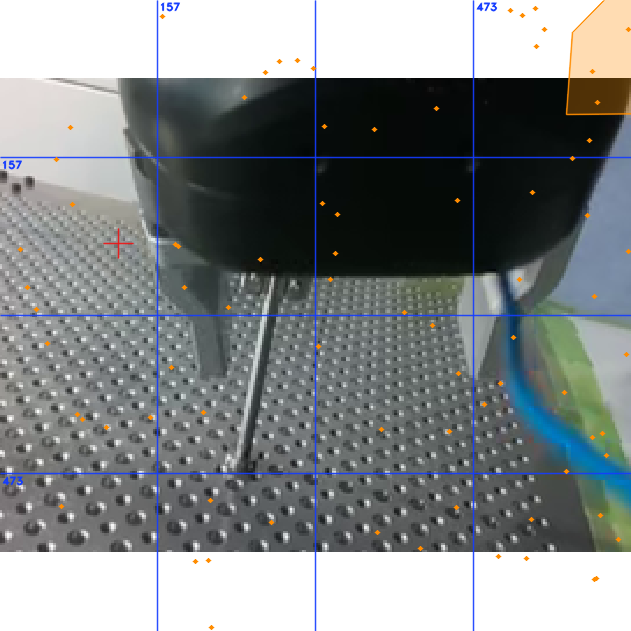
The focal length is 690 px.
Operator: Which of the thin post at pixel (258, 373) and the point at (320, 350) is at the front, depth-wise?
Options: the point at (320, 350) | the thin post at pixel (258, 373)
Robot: the thin post at pixel (258, 373)
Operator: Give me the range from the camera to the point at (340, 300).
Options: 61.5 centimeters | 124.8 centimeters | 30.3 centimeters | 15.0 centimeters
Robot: 61.5 centimeters
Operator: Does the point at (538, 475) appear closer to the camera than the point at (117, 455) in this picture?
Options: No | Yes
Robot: No
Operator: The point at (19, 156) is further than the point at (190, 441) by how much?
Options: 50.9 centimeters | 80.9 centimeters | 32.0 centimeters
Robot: 80.9 centimeters
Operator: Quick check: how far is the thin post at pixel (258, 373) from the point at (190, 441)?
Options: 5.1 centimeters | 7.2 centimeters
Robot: 7.2 centimeters
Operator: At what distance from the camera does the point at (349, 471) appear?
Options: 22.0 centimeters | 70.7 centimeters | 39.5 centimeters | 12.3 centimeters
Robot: 39.5 centimeters
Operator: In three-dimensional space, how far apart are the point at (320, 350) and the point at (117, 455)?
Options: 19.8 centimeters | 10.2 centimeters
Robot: 19.8 centimeters
